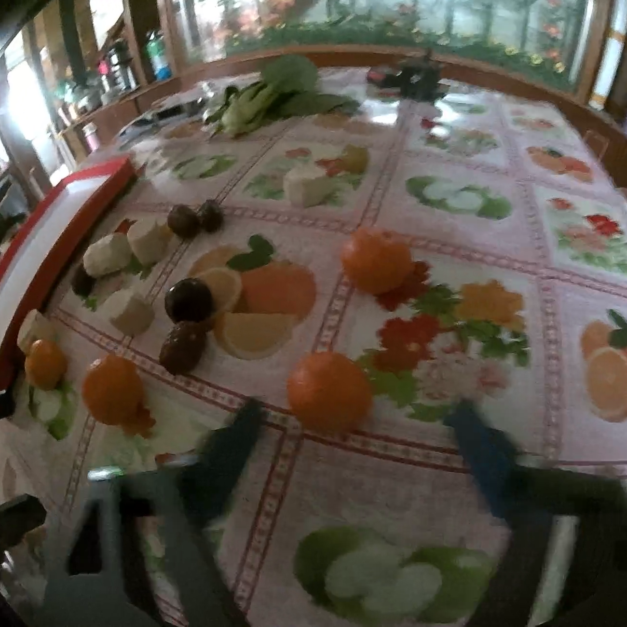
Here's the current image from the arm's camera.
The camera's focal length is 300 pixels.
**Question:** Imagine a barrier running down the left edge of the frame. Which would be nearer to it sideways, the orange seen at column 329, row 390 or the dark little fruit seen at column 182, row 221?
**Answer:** the dark little fruit

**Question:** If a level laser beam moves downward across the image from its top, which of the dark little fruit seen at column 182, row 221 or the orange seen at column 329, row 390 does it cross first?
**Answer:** the dark little fruit

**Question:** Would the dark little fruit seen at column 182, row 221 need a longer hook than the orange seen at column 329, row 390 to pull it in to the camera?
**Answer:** yes

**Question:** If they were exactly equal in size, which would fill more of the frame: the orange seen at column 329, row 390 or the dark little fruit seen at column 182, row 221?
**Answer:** the orange

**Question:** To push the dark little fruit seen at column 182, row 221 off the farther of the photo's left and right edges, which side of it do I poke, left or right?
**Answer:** left

